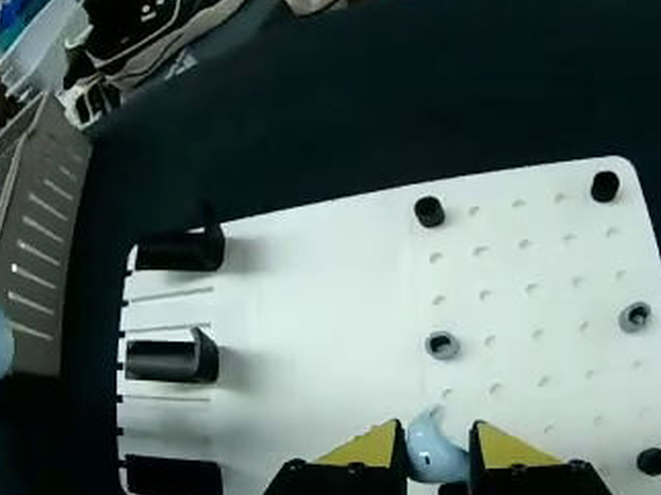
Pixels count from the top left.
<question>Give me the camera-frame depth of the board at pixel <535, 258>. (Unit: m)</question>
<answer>The board at pixel <535, 258> sits about 0.168 metres away.</answer>
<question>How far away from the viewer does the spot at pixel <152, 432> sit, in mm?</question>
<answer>Roughly 218 millimetres.</answer>
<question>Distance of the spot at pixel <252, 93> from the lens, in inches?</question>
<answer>11.6 inches.</answer>
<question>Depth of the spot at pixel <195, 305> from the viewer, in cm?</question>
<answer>Approximately 23.2 centimetres.</answer>
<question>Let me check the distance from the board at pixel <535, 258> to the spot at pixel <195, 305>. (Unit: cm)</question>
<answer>It's about 17.7 centimetres.</answer>
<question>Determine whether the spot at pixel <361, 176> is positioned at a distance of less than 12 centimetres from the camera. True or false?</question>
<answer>false</answer>
